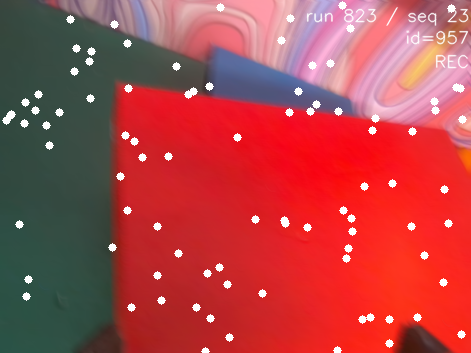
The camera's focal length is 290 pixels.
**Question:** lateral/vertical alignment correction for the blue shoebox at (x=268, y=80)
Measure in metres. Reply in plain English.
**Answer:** Adjust 0.016 m to the right and 0.014 m up.

